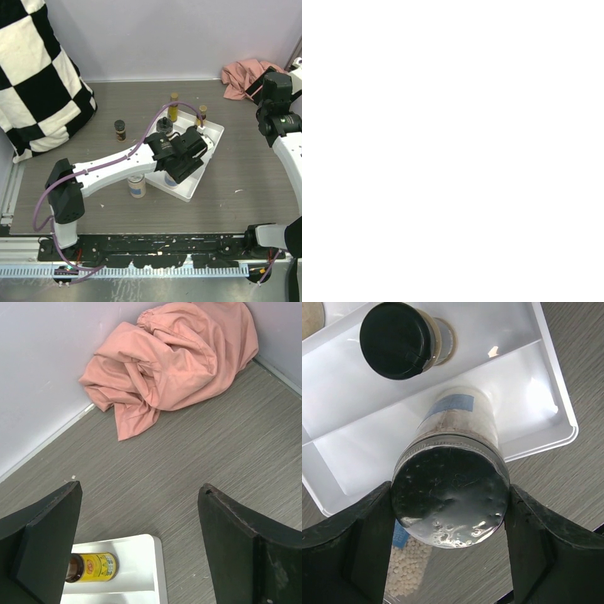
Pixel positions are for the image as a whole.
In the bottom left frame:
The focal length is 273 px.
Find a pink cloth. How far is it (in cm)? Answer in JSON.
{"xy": [171, 358], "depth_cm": 41.7}
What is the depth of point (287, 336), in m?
0.399
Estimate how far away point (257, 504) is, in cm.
39.8
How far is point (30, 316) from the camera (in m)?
0.409
